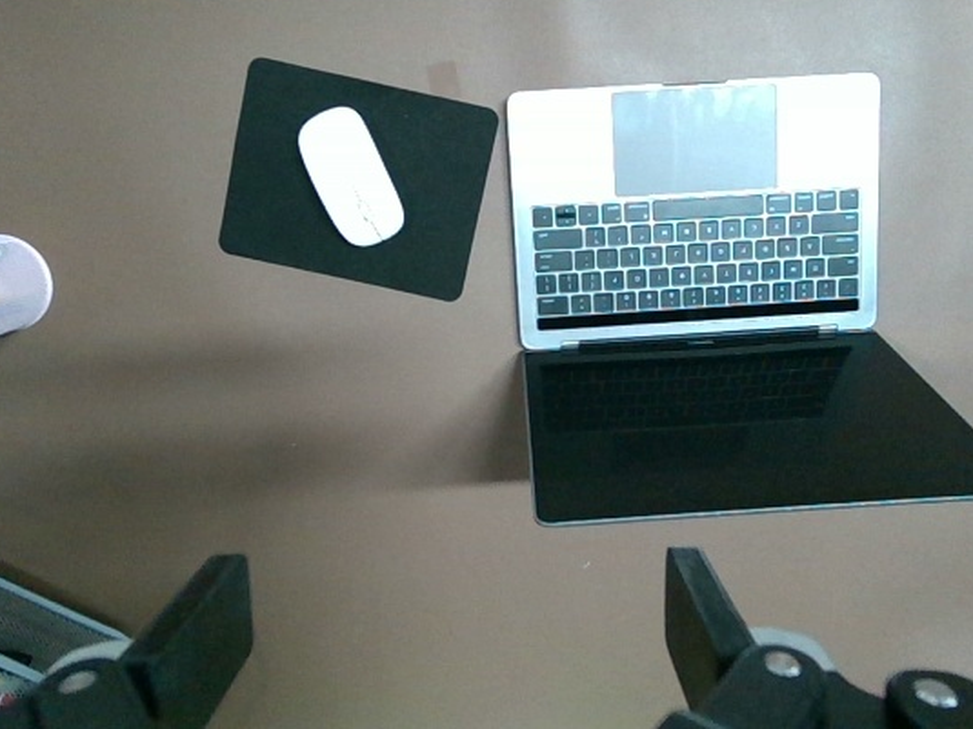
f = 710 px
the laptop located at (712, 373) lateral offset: right 6.8 inches
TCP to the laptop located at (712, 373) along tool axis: 15.4 inches
